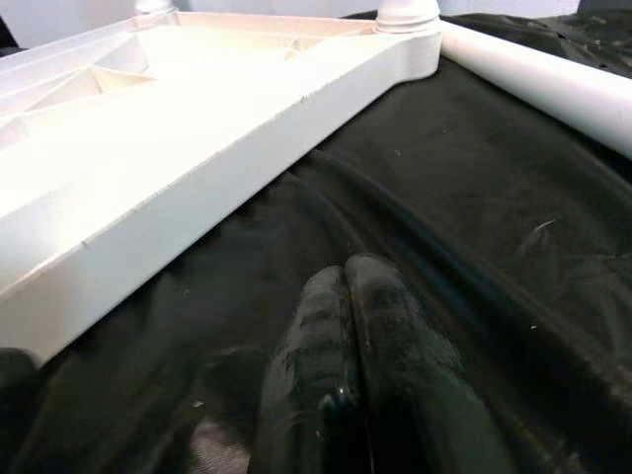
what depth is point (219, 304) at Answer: 136 mm
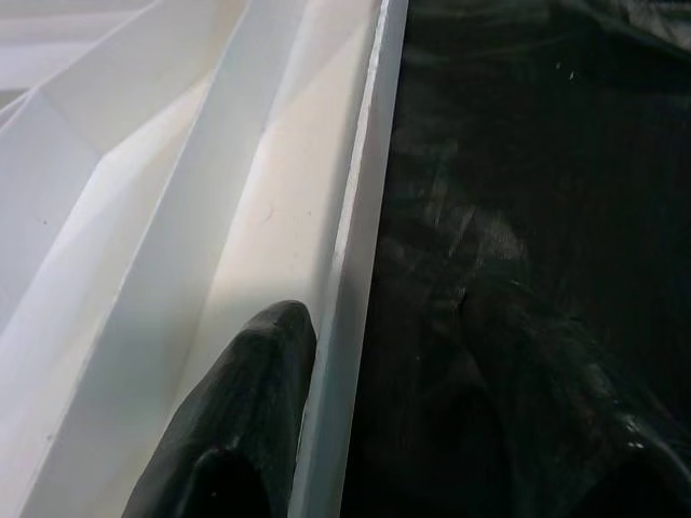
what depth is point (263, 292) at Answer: 147 mm
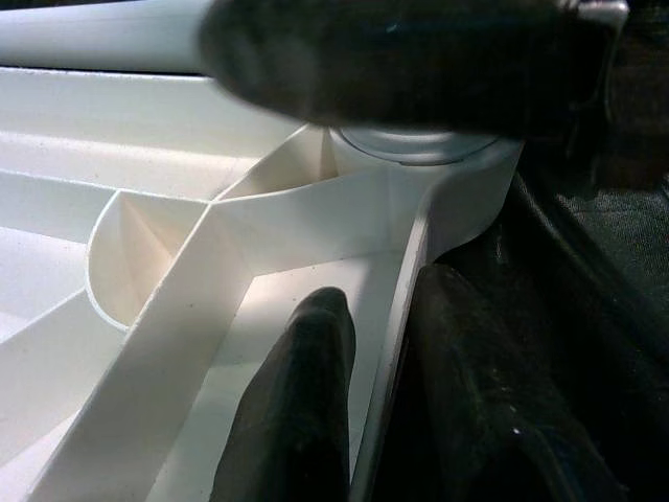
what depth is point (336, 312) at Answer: 82 mm
